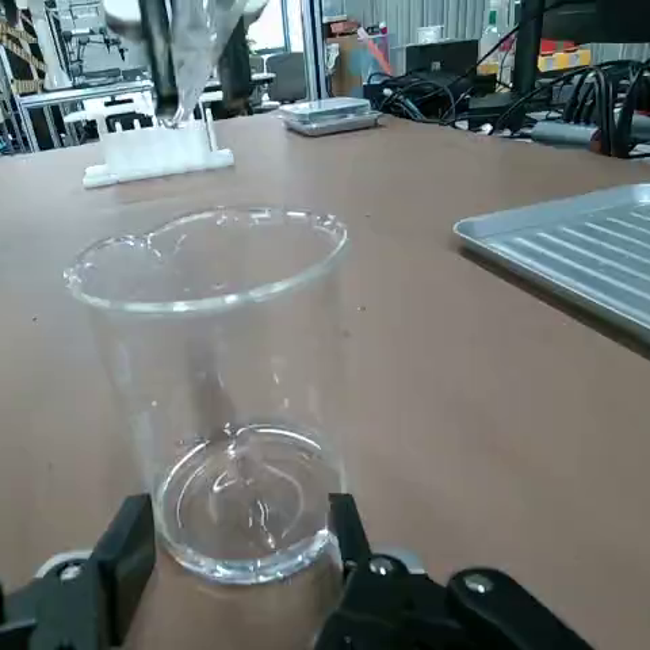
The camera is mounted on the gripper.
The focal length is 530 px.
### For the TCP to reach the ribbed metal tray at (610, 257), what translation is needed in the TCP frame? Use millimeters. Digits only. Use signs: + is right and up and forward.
(221, 78, 184)

